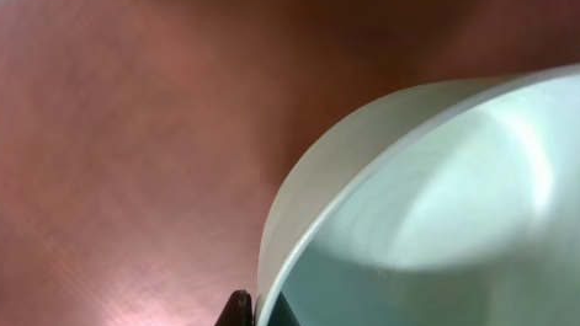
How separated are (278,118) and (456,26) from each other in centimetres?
6.8

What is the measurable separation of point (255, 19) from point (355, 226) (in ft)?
0.249

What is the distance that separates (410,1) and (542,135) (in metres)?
0.059

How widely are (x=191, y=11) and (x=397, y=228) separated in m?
0.099

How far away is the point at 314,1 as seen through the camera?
12.9 cm

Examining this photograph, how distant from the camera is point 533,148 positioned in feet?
0.431

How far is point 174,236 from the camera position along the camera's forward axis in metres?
0.147

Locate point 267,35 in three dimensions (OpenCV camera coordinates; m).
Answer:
(-0.007, -0.041, 0.129)

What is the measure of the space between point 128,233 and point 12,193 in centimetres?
4.1

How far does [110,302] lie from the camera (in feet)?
0.496

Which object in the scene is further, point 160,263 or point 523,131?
point 160,263

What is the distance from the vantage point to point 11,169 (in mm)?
128

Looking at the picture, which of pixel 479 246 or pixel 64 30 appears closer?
pixel 64 30

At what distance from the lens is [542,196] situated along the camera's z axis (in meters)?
0.139

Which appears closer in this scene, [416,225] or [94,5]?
[94,5]

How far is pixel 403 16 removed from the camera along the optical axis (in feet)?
0.444

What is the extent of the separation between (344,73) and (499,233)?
0.078 metres

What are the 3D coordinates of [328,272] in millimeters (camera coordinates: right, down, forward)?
(13, 38, 138)

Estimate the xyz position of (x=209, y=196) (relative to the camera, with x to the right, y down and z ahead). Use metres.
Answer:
(-0.029, 0.012, 0.144)

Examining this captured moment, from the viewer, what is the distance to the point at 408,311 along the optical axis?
14.7 cm

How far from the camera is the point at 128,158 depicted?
134 mm
